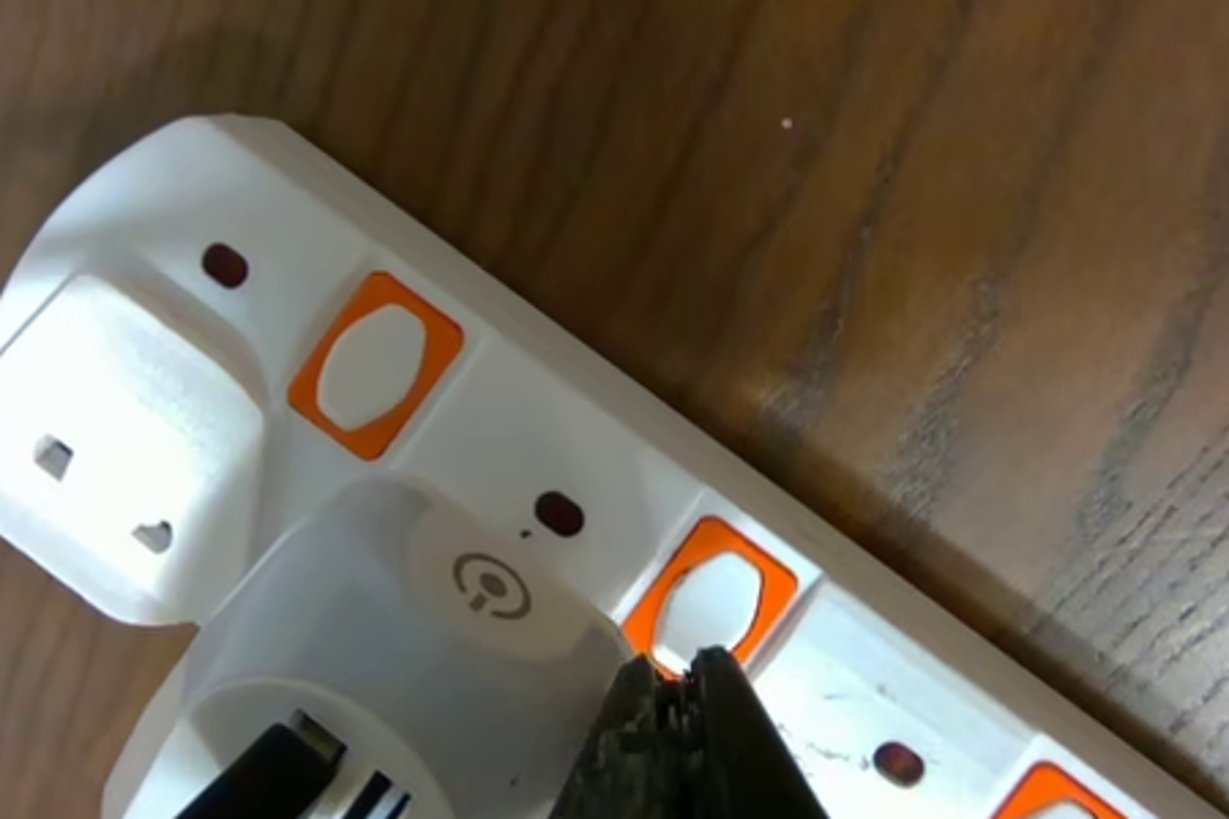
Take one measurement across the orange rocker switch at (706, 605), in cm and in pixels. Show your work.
Real span ≈ 1.6 cm
Edges: (661, 571), (759, 646)
Span in the image = √((759 - 661)² + (646 - 571)²) = 123 px
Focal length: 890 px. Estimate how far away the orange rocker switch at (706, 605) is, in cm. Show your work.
Distance from the camera = focal length · real span / span in the image = 890 · 1.6 / 123 = 11.6 cm
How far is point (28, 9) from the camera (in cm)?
14.0
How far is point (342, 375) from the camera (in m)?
0.12
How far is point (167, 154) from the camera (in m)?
0.12
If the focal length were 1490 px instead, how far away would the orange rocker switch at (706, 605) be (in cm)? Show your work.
Distance from the camera = focal length · real span / span in the image = 1490 · 1.6 / 123 = 19.4 cm
